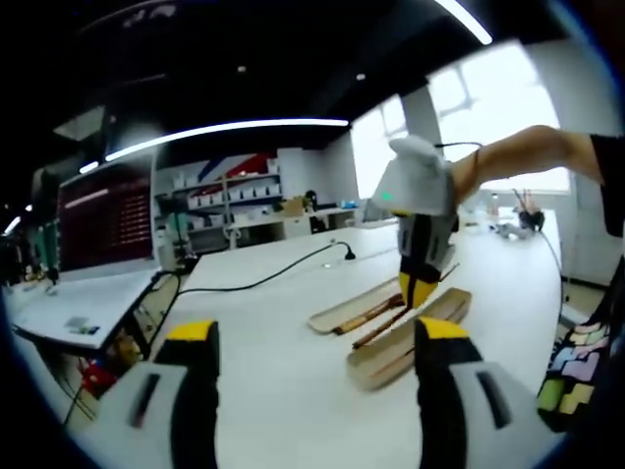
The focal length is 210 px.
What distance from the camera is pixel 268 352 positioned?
0.828ft

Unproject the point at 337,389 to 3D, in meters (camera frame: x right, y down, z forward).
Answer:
(0.026, 0.168, 0.175)

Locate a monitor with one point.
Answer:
(106, 220)

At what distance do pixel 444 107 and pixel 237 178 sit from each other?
4.509 meters

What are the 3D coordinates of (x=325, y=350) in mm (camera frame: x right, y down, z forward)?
(17, 157, 247)

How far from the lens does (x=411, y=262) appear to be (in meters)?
0.237

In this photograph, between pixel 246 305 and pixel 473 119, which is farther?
pixel 473 119

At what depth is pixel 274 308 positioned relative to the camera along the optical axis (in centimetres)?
38.8

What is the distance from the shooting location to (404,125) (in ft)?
9.305

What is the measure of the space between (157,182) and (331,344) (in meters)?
5.546

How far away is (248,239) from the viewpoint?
149.53 inches

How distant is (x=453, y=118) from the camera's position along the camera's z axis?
194.0 centimetres

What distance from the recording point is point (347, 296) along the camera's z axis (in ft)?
1.316

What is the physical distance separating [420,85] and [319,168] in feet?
11.679

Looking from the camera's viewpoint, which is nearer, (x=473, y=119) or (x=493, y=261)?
(x=493, y=261)

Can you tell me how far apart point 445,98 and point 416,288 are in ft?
10.091

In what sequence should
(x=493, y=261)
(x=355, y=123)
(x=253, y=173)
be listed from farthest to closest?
(x=253, y=173)
(x=355, y=123)
(x=493, y=261)

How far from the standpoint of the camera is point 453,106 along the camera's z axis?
1.858m

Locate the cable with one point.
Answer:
(262, 280)
